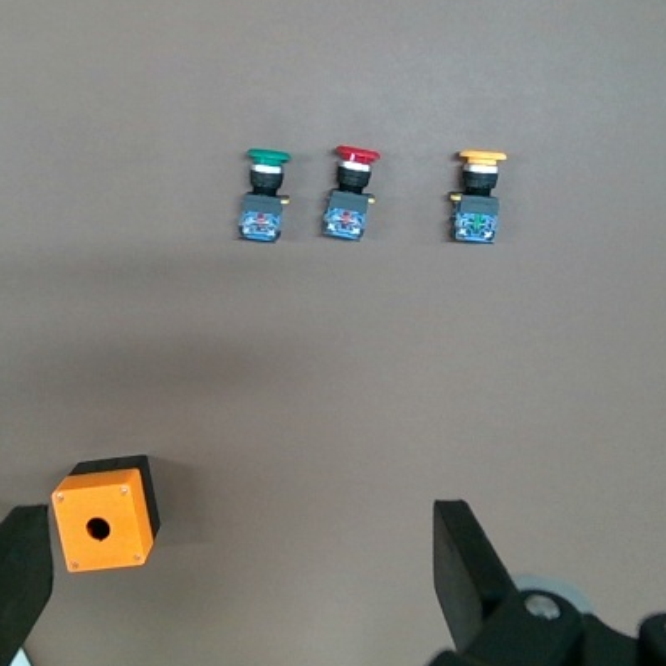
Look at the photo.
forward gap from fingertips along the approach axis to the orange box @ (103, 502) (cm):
38.5
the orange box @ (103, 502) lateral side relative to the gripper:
left
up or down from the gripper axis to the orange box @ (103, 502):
down
